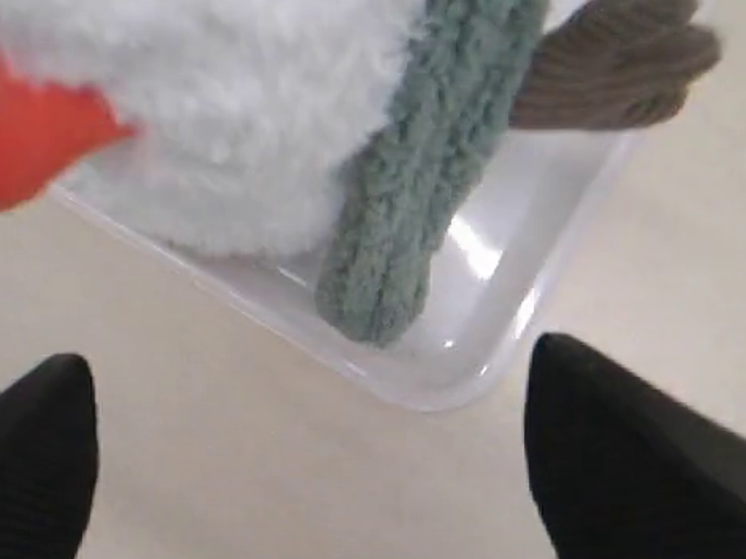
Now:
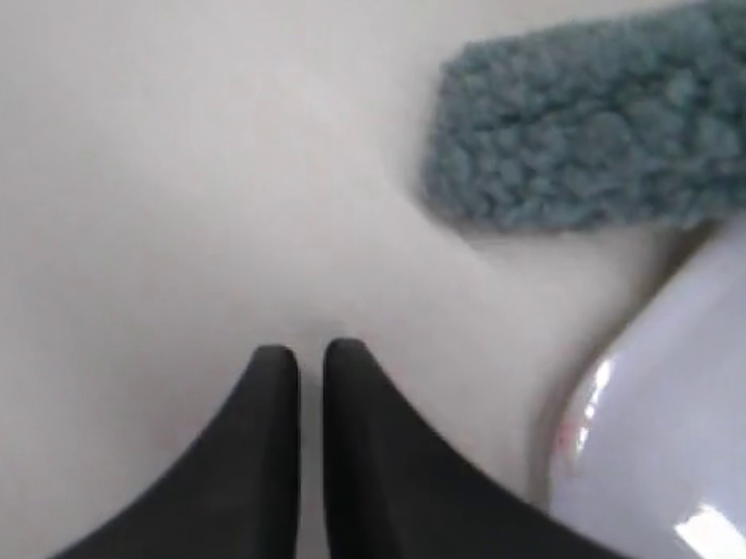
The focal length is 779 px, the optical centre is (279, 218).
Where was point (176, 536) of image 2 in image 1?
on the gripper
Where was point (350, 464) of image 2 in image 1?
on the gripper
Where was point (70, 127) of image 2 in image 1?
out of view
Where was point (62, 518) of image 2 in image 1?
out of view
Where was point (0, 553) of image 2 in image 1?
out of view
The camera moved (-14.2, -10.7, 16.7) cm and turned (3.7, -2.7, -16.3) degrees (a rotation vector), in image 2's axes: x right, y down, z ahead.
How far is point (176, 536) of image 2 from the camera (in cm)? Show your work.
In image 1: it moves with the camera, so can't triangulate
Depth ≈ 6.6 cm
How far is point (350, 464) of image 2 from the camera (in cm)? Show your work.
In image 1: it moves with the camera, so can't triangulate
Depth ≈ 8.6 cm
